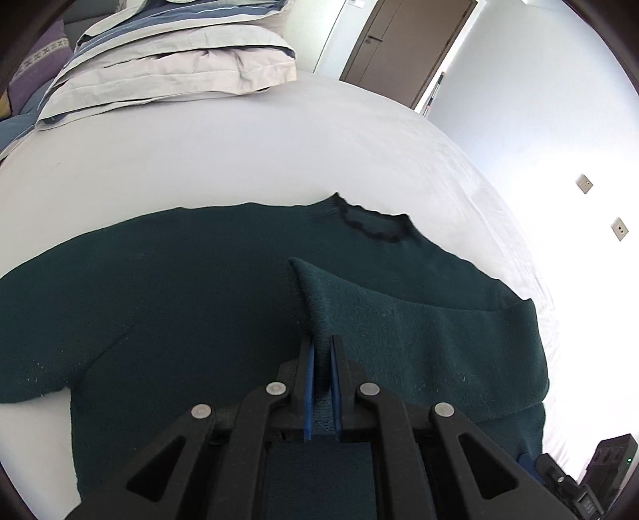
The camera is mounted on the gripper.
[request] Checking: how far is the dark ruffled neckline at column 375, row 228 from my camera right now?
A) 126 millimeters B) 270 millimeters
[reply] B
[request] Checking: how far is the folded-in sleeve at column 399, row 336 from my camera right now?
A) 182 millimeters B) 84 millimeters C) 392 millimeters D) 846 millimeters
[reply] A
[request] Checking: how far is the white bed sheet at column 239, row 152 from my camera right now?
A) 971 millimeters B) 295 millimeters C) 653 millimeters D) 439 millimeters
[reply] B
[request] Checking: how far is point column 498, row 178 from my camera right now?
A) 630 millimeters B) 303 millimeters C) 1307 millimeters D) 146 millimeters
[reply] C
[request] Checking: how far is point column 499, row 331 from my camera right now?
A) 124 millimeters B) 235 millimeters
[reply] B
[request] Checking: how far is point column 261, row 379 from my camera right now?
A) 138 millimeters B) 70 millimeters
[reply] A
